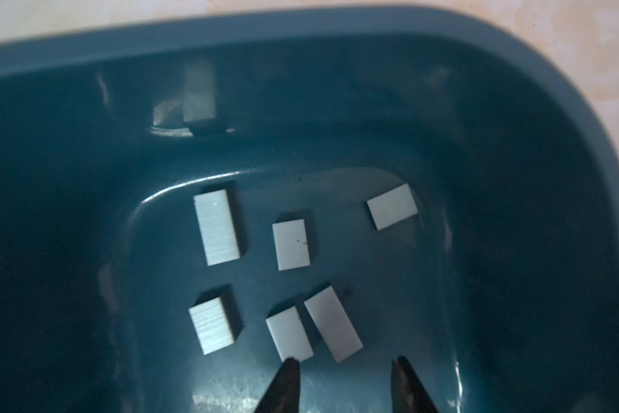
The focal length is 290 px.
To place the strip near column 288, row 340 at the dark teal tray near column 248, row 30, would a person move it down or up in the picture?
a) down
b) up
b

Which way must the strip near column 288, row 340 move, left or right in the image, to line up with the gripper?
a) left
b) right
b

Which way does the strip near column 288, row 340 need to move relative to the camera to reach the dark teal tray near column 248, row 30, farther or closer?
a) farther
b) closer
b

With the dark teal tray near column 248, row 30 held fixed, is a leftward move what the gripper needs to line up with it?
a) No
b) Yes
b

